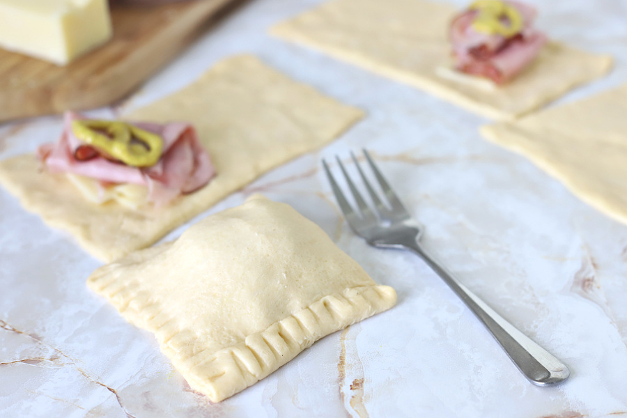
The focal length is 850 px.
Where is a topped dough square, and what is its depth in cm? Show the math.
Position in the image: (242, 293)
Edge pixels: (95, 291), (392, 289)
Size in the image = sqrt((392 - 95)**2 + (291 - 289)**2) = 297 px
Actual size ~ 12.8 cm
Distance from the camera = focal length * actual size / size in the image = 850 * 12.8 / 297 = 36.6 cm
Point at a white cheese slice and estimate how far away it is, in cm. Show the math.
Position in the image: (110, 191)
Edge pixels: (67, 179), (147, 200)
Size in the image = sqrt((147 - 67)**2 + (200 - 179)**2) = 83 px
Actual size ~ 4.1 cm
Distance from the camera = focal length * actual size / size in the image = 850 * 4.1 / 83 = 42.0 cm
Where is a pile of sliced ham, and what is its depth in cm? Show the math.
Position in the image: (157, 177)
Edge pixels: (37, 154), (214, 169)
Size in the image = sqrt((214 - 37)**2 + (169 - 154)**2) = 178 px
Actual size ~ 8.9 cm
Distance from the camera = focal length * actual size / size in the image = 850 * 8.9 / 178 = 42.5 cm
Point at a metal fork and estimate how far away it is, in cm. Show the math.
Position in the image: (408, 237)
Edge pixels: (322, 159), (561, 381)
Size in the image = sqrt((561 - 322)**2 + (381 - 159)**2) = 326 px
Actual size ~ 14.9 cm
Distance from the camera = focal length * actual size / size in the image = 850 * 14.9 / 326 = 38.8 cm
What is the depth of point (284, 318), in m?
0.358
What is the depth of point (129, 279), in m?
0.377
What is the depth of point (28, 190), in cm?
43.1
